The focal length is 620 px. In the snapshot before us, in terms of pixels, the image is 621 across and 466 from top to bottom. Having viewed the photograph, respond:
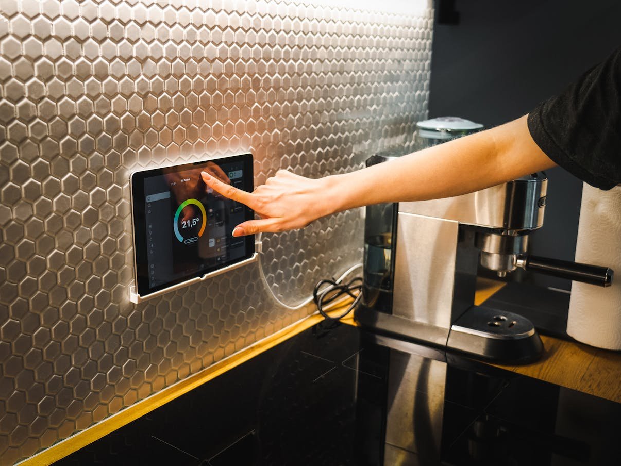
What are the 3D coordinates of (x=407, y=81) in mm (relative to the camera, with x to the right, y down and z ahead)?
(240, -374, 1527)

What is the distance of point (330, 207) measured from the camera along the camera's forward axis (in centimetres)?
76

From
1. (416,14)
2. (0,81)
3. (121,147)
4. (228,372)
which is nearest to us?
(0,81)

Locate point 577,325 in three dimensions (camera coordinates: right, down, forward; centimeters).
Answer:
(52, 18, 122)

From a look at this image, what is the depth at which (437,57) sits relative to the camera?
1.61m

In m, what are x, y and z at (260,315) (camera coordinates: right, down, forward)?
(-0.10, 0.16, 1.19)

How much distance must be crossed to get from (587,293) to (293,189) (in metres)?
0.71

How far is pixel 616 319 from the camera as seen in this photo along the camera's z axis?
1.17 metres

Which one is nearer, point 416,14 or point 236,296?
point 236,296

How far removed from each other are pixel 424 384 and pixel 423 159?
18.4 inches

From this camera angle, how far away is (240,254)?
1078 millimetres

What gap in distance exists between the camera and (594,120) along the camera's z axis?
24.3 inches

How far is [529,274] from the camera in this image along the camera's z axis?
153cm

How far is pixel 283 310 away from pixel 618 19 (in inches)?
37.7

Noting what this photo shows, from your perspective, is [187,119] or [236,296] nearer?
[187,119]

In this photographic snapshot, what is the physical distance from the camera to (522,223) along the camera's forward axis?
106cm

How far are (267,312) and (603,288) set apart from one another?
2.08 feet

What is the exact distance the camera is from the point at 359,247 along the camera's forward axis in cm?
146

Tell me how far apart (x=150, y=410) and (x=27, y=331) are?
0.82 ft

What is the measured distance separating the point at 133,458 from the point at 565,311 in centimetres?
97

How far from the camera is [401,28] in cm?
146

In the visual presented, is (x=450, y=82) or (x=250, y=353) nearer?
(x=250, y=353)

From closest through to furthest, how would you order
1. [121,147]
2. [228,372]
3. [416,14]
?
1. [121,147]
2. [228,372]
3. [416,14]
